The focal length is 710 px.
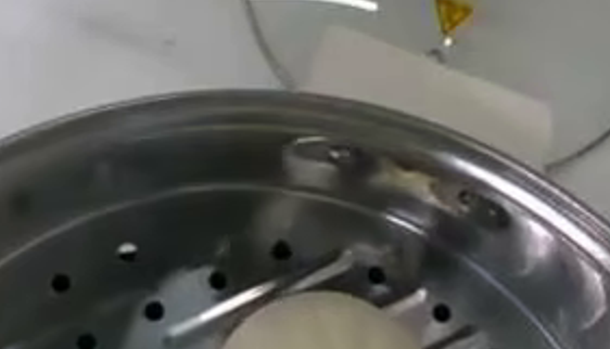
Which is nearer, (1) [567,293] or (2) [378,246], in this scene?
(1) [567,293]

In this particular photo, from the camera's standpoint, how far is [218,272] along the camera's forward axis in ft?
0.81

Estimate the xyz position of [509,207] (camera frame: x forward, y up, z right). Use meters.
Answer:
(0.205, -0.010, 0.058)

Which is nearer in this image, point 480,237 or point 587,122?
point 480,237

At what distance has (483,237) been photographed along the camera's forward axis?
23.3cm

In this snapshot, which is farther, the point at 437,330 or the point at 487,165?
the point at 437,330

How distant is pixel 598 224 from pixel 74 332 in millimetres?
167

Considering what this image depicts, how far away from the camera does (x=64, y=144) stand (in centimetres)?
17.9

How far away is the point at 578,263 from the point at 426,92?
6.6cm

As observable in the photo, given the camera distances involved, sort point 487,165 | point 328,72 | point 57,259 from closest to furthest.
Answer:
1. point 487,165
2. point 328,72
3. point 57,259

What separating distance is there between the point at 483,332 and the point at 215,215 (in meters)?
0.10

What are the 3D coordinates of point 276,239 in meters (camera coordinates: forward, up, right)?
(0.253, -0.023, -0.010)

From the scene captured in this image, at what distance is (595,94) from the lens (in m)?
0.46

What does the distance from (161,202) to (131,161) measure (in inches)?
1.70

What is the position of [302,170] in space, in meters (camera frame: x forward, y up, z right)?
(0.233, 0.001, -0.001)

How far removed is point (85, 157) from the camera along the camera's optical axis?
0.611ft

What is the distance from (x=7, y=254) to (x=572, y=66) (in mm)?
365

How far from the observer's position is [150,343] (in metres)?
0.24

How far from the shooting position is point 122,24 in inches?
17.13

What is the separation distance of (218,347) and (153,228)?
4.7cm

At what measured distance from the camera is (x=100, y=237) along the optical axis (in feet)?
0.80

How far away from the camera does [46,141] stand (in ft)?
0.58

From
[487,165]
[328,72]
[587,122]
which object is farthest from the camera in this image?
[587,122]
